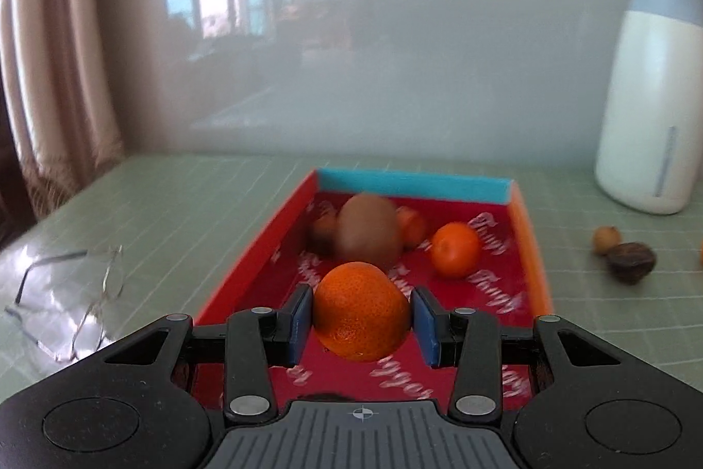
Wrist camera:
Which object has the greater depth, the pale green grid-patterned counter at (219,195) or the brown fuzzy kiwi at (367,231)?
the pale green grid-patterned counter
Looking at the picture, what's the actual width of the small round orange mandarin at (456,249)? Measure in centimetres.
about 3.7 cm
Distance of the small tan round nut-like fruit at (606,240) from the lens? Measure in centimetres.
about 27.6 cm
